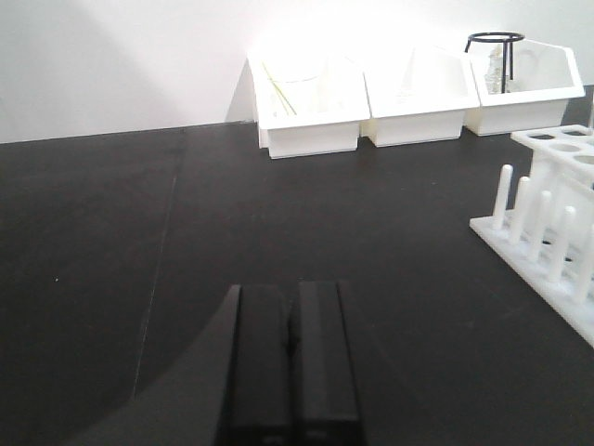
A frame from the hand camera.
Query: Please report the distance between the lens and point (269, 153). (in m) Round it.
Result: about 0.66 metres
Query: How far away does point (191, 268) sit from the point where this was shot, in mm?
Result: about 436 millimetres
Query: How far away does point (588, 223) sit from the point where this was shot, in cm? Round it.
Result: about 35 centimetres
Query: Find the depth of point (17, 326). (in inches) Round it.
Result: about 15 inches
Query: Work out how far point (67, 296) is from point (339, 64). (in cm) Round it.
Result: about 53 centimetres
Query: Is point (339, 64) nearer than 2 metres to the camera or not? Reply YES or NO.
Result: YES
